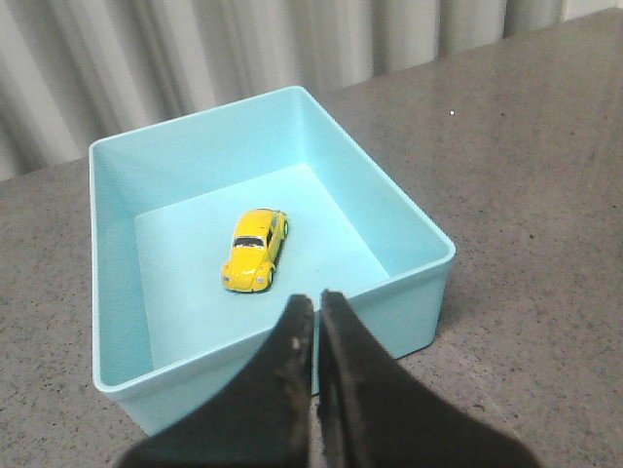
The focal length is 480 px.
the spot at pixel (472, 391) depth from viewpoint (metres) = 0.356
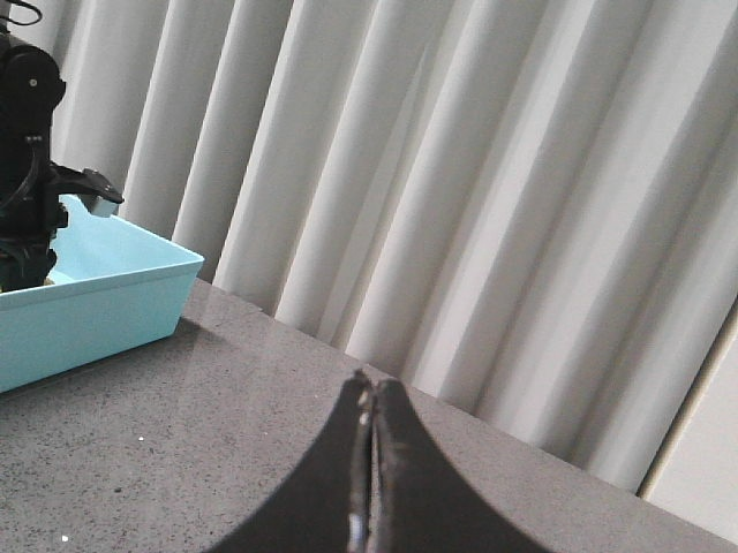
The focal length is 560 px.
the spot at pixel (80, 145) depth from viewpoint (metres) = 0.938
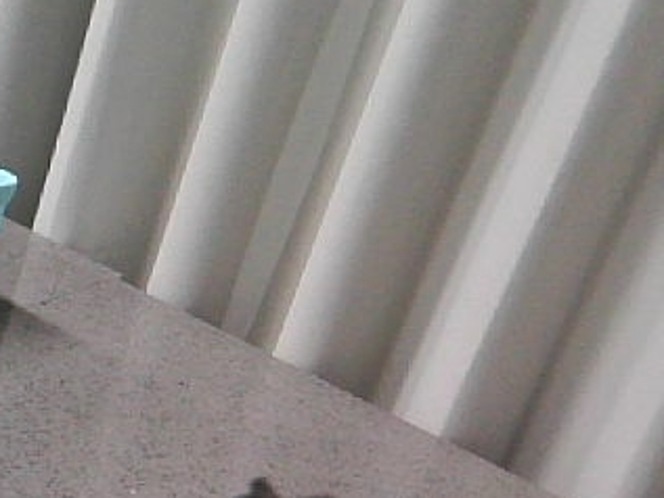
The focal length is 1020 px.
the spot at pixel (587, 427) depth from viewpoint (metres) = 0.758
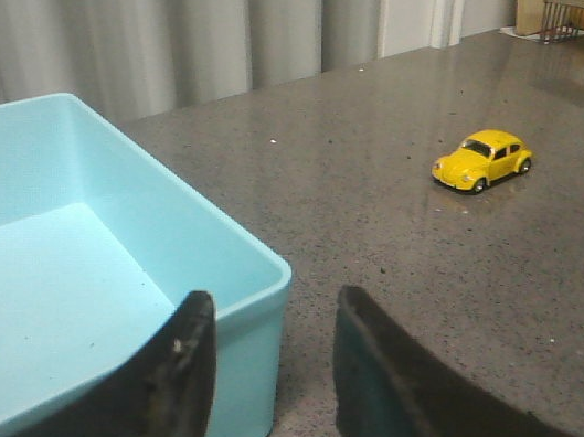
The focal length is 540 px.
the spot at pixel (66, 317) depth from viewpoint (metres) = 0.358
